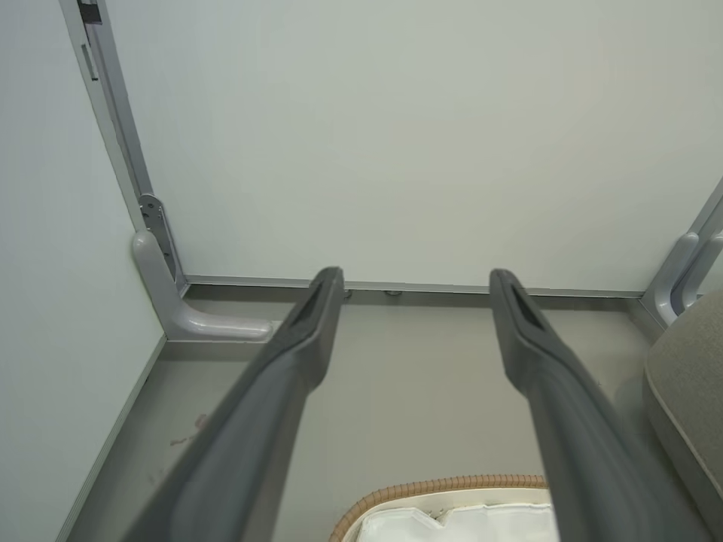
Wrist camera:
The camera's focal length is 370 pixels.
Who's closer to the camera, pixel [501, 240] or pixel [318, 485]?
pixel [318, 485]
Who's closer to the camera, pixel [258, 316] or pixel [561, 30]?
pixel [561, 30]
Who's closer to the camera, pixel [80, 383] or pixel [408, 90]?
pixel [80, 383]
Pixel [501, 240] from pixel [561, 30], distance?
34 centimeters
